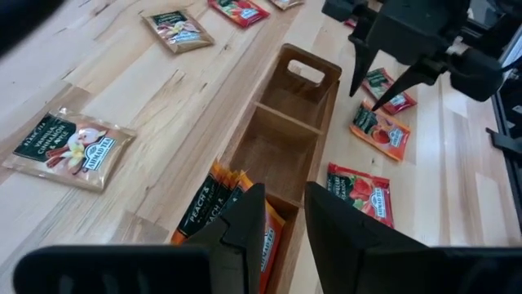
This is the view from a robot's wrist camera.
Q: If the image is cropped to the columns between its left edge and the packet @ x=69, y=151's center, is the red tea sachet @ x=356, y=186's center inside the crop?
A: no
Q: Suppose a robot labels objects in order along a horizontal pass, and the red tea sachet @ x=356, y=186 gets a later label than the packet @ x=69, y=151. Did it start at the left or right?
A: left
